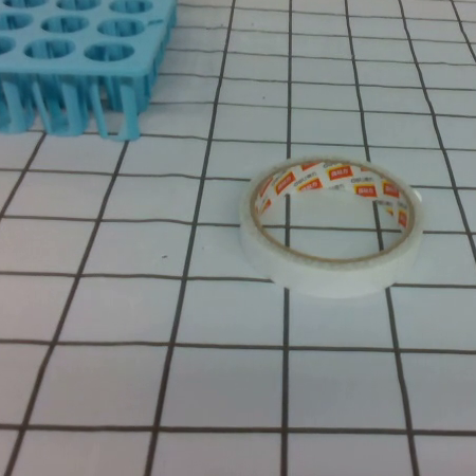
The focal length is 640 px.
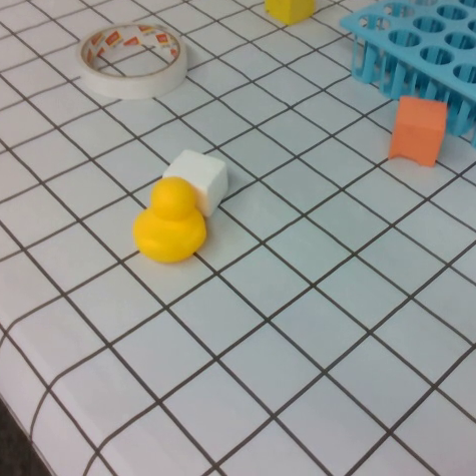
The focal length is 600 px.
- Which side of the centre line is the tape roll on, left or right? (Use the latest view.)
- Left
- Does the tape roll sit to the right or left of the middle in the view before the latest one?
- Right
